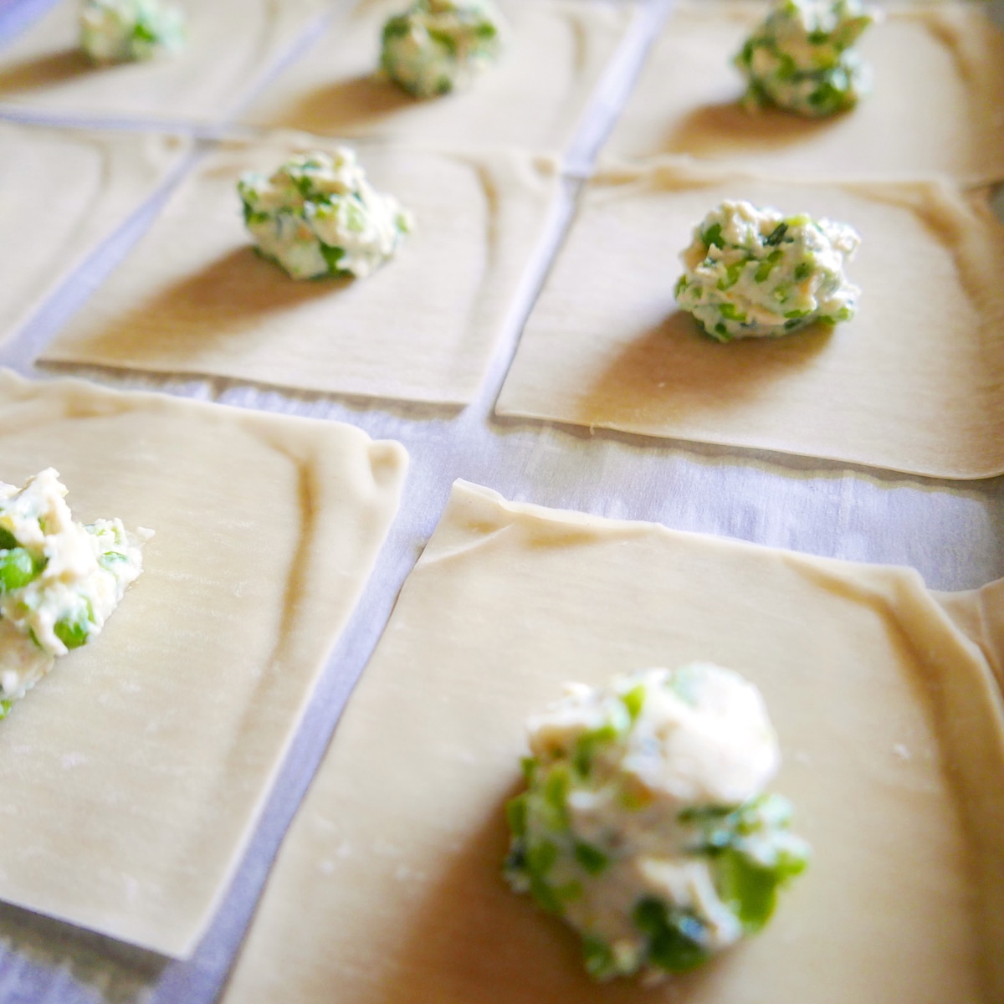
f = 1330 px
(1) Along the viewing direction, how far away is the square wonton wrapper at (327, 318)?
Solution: It's about 228 mm away.
